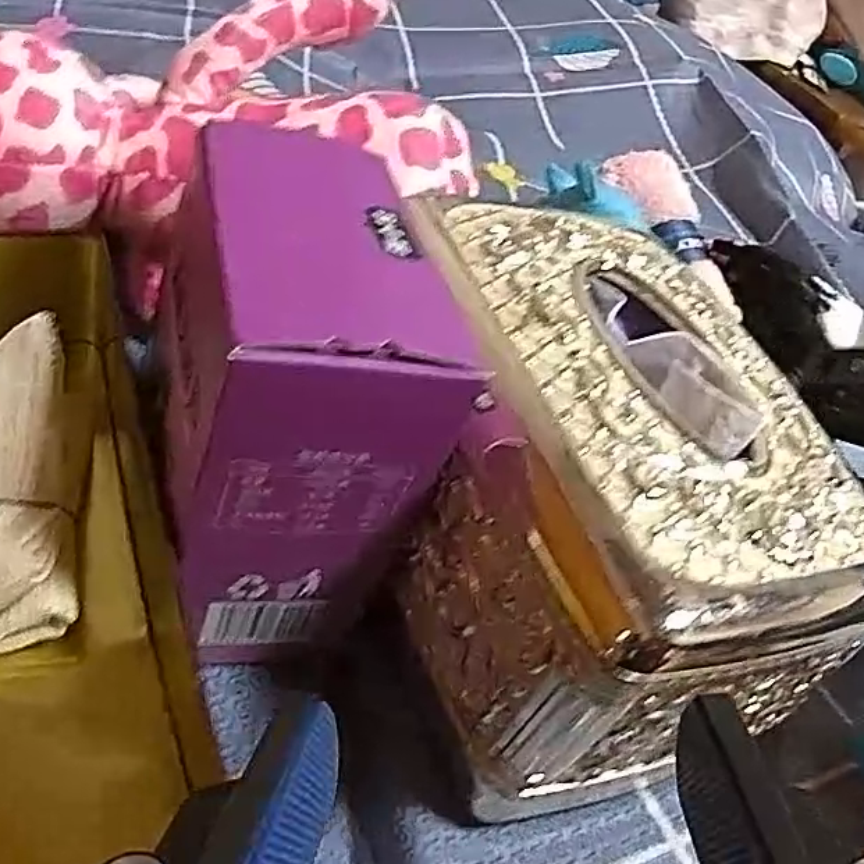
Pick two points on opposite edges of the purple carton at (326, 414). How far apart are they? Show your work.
Actual size ≈ 14.2 cm
Opposite edges: (314, 135), (336, 637)
Apparent size = √((336 − 314)² + (637 − 135)²) = 502 px
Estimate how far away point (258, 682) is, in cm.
23.7
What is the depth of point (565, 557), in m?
0.185
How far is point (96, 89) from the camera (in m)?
0.268
